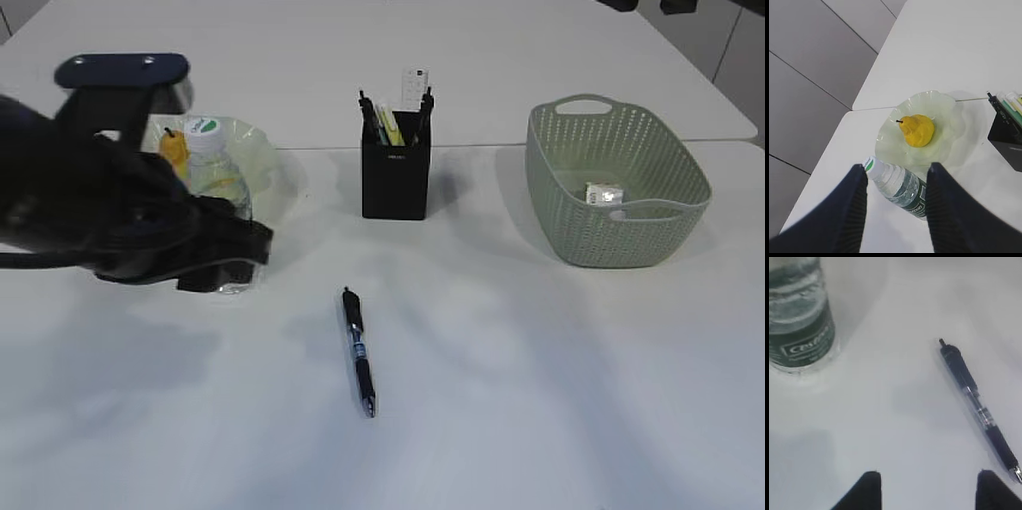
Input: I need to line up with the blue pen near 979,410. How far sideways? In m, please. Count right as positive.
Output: 0.046
